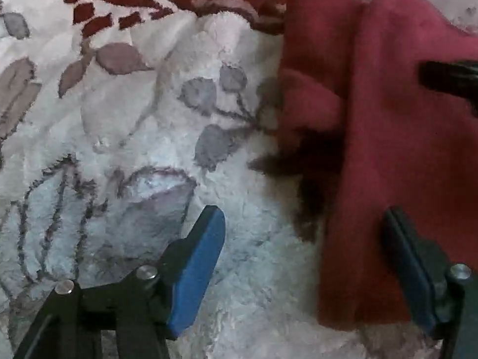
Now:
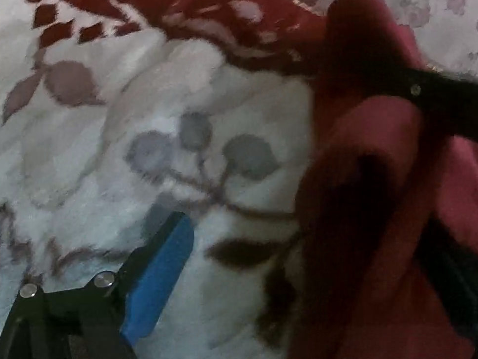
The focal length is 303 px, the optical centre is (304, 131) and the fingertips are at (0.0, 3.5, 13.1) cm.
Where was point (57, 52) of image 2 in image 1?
[101, 38]
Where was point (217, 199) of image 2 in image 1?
[255, 126]
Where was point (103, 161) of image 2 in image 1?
[157, 106]
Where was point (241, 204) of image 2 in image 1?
[275, 129]
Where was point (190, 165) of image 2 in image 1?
[231, 103]
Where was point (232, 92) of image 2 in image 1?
[258, 49]
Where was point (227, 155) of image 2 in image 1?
[260, 95]
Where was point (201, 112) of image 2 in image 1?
[235, 64]
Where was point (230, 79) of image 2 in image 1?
[256, 39]
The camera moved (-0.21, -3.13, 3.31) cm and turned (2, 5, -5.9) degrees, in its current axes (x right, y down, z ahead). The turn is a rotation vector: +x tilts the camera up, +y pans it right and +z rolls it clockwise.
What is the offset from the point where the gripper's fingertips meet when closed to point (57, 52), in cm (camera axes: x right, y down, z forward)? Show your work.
Match in image 1: (101, 38)
Lens distortion: too large to triangulate
Depth by eye ~ 15.0 cm
Right of the camera ~ -16.8 cm
Down from the camera ~ -5.4 cm
From the fingertips = (right, down, depth) - fingertips = (-16.8, -5.4, 15.0) - (0.0, 3.5, 13.1) = (-16.8, -8.9, 1.9) cm
Between the fingers? no
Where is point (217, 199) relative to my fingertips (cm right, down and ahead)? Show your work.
Match in image 1: (255, 126)
Lens distortion: small
Without the rotation = (255, 126) rotated by (-2, -5, 5.9) degrees = (228, 130)
Shift in y = 130 - 199 = -69 px
Pixels from centre = 130 - 131 = -1 px
Depth = (focal length * move down - pixels from centre * move ahead) / shift = (303 * (-3.13) - (-1) * 3.31) / (-69) = (-948.39 - (-3.31)) / (-69) = -945.08 / (-69) = 13.7 cm
Right of the camera ~ -4.1 cm
Down from the camera ~ 3.2 cm
From the fingertips = (right, down, depth) - fingertips = (-4.1, 3.2, 13.7) - (0.0, 3.5, 13.1) = (-4.1, -0.3, 0.6) cm
Between the fingers? maybe
